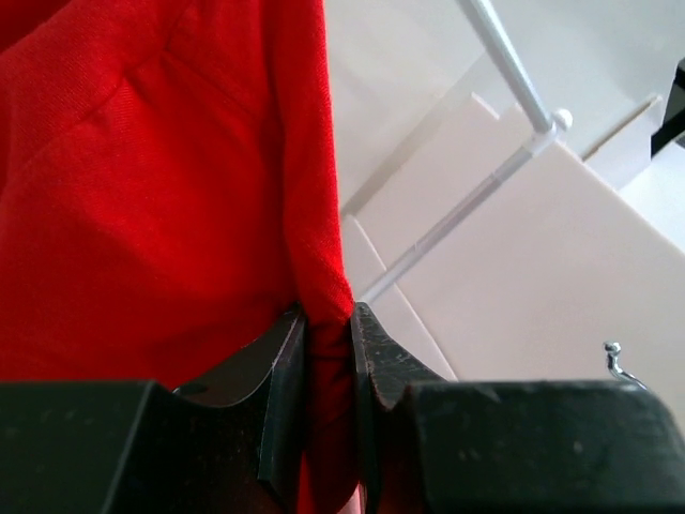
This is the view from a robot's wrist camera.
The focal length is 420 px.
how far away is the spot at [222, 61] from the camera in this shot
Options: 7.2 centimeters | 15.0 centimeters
15.0 centimeters
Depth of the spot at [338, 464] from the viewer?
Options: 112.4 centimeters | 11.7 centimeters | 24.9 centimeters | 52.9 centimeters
11.7 centimeters
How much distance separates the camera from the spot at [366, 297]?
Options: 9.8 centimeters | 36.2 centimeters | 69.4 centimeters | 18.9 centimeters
69.4 centimeters
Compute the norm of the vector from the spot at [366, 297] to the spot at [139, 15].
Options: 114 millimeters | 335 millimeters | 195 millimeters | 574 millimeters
574 millimeters
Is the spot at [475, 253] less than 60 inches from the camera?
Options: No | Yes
Yes
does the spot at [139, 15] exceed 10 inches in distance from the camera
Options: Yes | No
No
